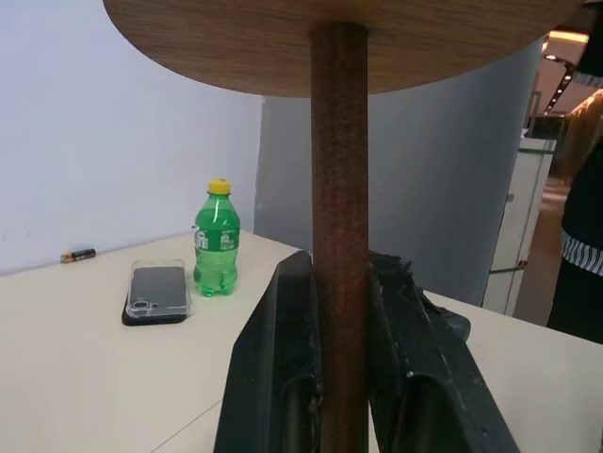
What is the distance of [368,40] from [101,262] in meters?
0.632

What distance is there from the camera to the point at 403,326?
0.064m

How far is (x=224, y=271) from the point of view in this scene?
1.698 feet

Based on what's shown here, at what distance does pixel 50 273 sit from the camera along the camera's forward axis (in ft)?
1.811

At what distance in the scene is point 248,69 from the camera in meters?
0.110

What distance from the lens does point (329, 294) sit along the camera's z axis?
0.253 ft

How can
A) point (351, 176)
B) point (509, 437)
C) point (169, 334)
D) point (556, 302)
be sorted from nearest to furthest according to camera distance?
1. point (509, 437)
2. point (351, 176)
3. point (169, 334)
4. point (556, 302)

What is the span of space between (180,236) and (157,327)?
35.4 centimetres

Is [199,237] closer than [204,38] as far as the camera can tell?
No

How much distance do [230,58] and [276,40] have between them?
0.018 m

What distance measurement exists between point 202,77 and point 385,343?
0.317 feet

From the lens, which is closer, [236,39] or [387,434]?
[387,434]

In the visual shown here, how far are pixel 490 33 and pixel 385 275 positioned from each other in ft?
0.202

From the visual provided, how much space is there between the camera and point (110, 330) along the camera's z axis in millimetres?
427

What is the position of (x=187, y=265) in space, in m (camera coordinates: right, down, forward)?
(-0.192, 0.061, 0.622)

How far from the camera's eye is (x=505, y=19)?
0.079 m

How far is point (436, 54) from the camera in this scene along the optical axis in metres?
0.095

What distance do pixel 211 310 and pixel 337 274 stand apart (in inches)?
17.62

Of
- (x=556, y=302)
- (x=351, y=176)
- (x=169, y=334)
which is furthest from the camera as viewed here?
(x=556, y=302)

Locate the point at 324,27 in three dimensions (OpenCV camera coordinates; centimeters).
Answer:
(0.5, -4.4, 8.1)

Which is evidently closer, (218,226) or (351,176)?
(351,176)

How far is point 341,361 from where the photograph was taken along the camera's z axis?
76 millimetres

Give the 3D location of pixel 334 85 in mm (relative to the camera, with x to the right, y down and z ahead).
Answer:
(7, -31, 80)
